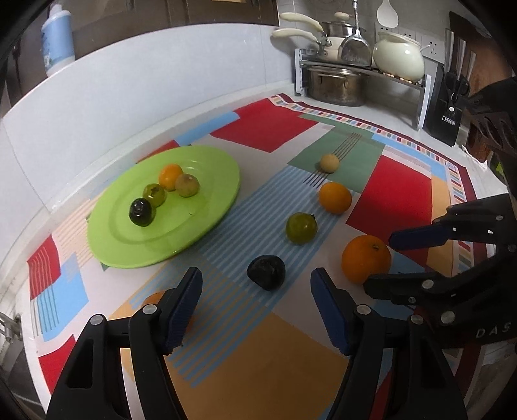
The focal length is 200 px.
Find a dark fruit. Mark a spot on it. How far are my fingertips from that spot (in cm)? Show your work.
Where the fingertips would meet: at (255, 270), depth ≈ 13.1 cm
Dark fruit: at (267, 271), depth ≈ 13.6 cm
Forward = object depth - fingertip depth = 13.6 - 13.1 = 0.5 cm
Right of the fingertips ≈ 0.8 cm
Down from the fingertips ≈ 0.2 cm
Total distance = sqrt(forward^2 + right^2 + down^2) = sqrt(0.5^2 + 0.8^2 + 0.2^2) = 1.0 cm
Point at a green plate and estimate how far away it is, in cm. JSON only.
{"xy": [213, 207], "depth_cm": 19.7}
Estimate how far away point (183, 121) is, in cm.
33.5
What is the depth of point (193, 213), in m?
0.209
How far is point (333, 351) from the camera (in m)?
0.109
